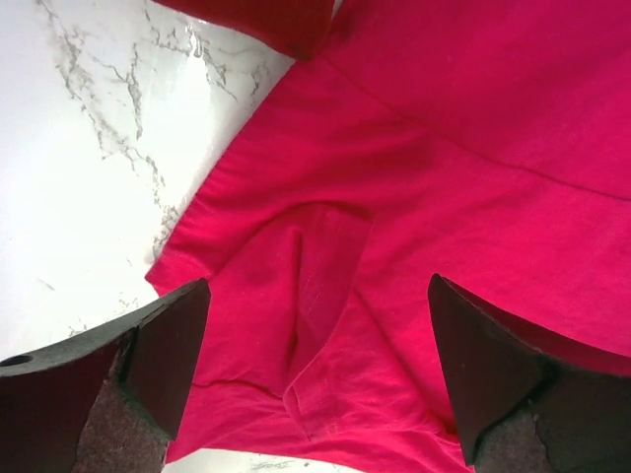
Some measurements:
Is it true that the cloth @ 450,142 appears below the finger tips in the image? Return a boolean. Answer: False
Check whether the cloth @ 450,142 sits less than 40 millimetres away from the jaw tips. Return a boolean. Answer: False
